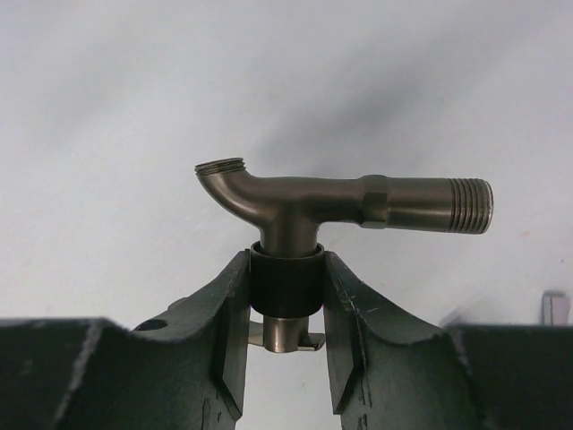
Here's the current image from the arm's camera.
distance from camera to the spot at pixel (x=145, y=145) (centimeters) ... 22.4
the spot at pixel (x=532, y=205) z distance from camera (centimeters) ... 23.3
estimated depth of the spot at pixel (x=24, y=210) (centimeters) ... 23.1
nearer item, the spot at pixel (x=223, y=124) vs the spot at pixel (x=159, y=320) ... spot at pixel (x=159, y=320)
